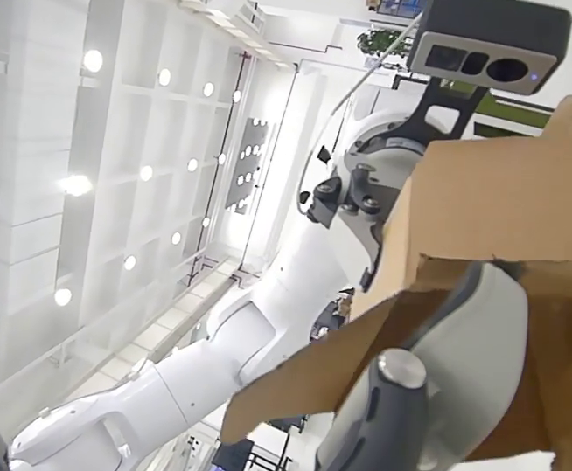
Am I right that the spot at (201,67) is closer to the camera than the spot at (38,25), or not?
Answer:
no
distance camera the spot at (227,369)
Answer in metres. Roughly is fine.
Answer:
0.5
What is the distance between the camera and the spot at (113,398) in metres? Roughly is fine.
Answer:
0.5
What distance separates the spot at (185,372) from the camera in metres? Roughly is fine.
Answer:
0.5
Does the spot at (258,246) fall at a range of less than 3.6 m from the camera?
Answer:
no
